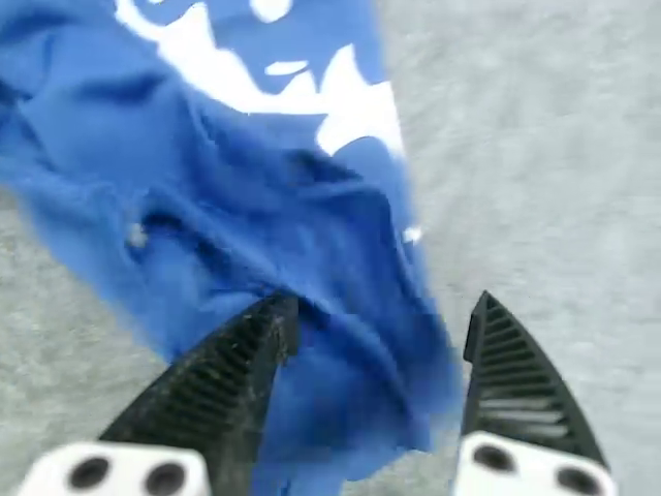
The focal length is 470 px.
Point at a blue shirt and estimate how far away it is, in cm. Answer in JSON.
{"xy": [258, 206], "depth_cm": 15.3}
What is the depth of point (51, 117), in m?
0.13
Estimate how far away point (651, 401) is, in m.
0.26
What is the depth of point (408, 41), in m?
0.16
